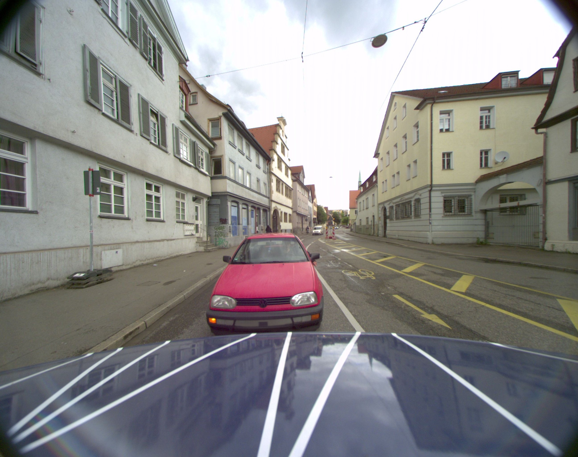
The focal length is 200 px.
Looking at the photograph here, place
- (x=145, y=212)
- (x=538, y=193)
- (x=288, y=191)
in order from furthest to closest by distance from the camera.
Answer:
(x=288, y=191) > (x=538, y=193) > (x=145, y=212)

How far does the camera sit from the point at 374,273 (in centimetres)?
704

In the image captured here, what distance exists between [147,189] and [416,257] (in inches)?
522

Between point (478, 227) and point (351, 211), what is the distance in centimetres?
4514

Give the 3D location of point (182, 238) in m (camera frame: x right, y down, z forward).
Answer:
(-5.66, 0.42, 10.67)

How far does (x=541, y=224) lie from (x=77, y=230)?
19.9 meters

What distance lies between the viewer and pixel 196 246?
39.1ft

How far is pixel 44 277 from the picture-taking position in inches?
184

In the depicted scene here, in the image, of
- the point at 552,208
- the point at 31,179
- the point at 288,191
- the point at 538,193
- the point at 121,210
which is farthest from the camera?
the point at 288,191

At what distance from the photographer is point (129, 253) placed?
7097 millimetres

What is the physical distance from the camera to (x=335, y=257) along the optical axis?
10.7 metres

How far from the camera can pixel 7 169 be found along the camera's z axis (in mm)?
4429

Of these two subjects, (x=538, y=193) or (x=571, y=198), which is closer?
(x=571, y=198)

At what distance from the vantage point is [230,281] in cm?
320

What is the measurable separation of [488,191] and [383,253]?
30.8 ft

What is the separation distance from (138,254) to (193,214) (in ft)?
15.3

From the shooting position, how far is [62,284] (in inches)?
198

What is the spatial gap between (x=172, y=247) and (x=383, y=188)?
2412 cm

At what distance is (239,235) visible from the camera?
16078mm

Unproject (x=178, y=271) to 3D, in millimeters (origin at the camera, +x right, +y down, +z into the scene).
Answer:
(-4111, 1498, 7466)

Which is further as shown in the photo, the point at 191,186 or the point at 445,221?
the point at 445,221

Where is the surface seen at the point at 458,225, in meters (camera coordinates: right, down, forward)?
(12.69, -0.42, 15.32)

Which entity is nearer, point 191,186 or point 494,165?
point 191,186
